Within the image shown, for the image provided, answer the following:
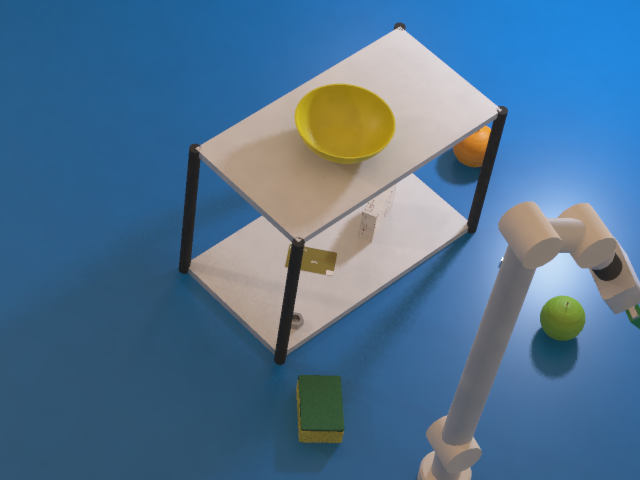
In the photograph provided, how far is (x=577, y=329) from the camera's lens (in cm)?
344.4

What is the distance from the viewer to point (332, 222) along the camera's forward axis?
10.471 ft

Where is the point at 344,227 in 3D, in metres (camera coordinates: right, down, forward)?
(0.044, -0.022, 3.576)

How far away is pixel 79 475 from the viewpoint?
126.09 inches

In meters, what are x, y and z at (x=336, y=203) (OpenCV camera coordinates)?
(0.027, -0.059, 3.208)

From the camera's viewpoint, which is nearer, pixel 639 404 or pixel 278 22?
pixel 639 404

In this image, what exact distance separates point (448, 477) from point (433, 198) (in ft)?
2.06

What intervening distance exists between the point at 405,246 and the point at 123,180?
524 millimetres

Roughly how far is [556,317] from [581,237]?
615mm

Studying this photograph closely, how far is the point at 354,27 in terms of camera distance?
12.879ft

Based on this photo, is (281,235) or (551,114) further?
(551,114)

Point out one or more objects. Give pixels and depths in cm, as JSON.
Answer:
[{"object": "sponge", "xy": [320, 409], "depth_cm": 328.7}, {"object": "box", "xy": [376, 214], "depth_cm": 351.3}]

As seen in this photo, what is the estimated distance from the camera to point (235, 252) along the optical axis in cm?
351.2

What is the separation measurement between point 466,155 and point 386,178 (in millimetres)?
454

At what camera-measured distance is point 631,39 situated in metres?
3.99

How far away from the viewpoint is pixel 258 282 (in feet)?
11.40

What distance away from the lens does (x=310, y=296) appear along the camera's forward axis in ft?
11.38

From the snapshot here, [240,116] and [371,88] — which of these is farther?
[240,116]
